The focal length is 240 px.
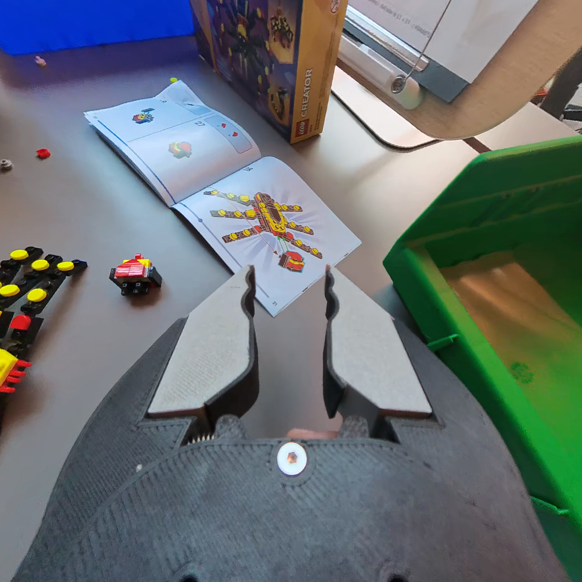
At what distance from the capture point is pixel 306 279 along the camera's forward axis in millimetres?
189

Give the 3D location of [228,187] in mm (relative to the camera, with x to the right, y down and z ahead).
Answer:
(-53, -87, 205)

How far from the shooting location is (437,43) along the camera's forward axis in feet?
0.60

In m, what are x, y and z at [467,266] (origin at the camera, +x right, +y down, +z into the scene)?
(0.151, -0.021, 0.209)

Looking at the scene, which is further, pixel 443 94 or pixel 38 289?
pixel 443 94

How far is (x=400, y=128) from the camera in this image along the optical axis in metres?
0.29

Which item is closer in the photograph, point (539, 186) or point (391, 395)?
point (391, 395)

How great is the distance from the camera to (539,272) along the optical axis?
21.5 cm

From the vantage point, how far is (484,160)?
0.359 ft

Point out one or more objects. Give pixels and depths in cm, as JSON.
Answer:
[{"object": "green bin", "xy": [472, 283], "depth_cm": 20.2}, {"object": "open instruction booklet", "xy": [220, 176], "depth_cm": 22.3}]

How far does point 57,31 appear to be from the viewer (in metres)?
0.27

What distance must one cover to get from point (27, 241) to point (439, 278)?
0.28 m

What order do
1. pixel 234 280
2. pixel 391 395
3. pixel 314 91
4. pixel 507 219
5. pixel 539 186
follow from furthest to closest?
pixel 314 91 → pixel 507 219 → pixel 539 186 → pixel 234 280 → pixel 391 395

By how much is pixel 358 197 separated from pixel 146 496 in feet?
0.81

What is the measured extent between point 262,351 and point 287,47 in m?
0.23

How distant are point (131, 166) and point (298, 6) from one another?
17.7cm

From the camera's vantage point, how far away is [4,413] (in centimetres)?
13.3

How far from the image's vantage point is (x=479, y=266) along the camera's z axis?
8.28 inches
